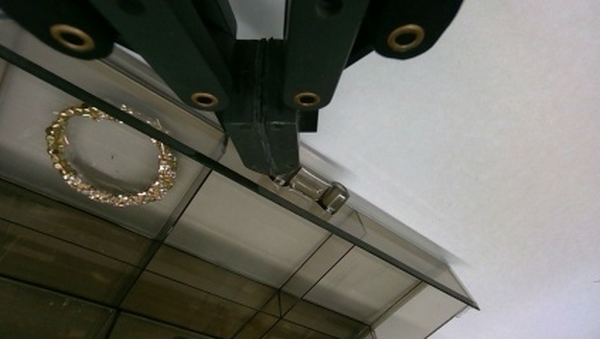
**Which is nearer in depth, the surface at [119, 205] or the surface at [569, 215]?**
the surface at [119, 205]

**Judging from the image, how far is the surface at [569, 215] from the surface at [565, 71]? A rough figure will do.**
0.09 m

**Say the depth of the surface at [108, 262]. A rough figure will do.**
0.13 m

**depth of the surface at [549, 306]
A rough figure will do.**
0.22 m

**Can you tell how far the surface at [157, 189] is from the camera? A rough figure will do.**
0.13 m

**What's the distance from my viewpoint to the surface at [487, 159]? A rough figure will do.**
0.14 m

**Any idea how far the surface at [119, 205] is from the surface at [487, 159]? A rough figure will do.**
0.17 m

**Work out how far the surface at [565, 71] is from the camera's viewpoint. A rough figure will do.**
0.13 m

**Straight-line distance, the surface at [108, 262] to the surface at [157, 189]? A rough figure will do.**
0.04 m

